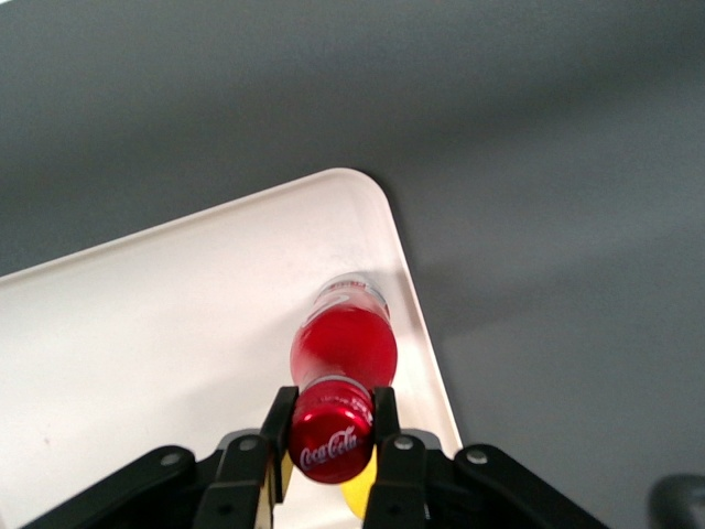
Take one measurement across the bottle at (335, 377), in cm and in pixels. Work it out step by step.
Real size ≈ 4.1 cm
Edges: (292, 377), (392, 379)
Apparent size = √((392 − 292)² + (379 − 377)²) = 100 px
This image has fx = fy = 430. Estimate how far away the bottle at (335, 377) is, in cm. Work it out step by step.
Depth = focal length × real size ÷ apparent size = 430 × 4.1 ÷ 100 = 17.6 cm
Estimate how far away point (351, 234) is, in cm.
30.4
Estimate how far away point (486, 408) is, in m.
0.32
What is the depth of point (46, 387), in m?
0.32
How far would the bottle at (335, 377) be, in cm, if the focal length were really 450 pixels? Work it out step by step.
Depth = focal length × real size ÷ apparent size = 450 × 4.1 ÷ 100 = 18.4 cm
